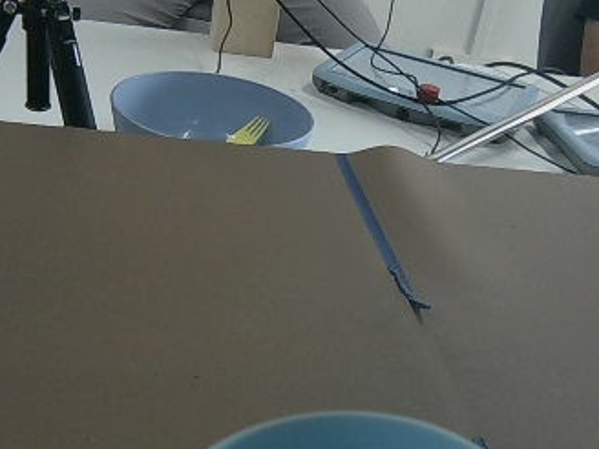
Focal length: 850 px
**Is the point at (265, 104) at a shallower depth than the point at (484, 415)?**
no

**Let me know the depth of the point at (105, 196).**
Somewhere near 60.6 cm.

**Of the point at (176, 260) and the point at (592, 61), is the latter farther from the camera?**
yes

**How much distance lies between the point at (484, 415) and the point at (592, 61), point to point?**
~138.3 cm

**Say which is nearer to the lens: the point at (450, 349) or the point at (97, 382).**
Should be the point at (97, 382).

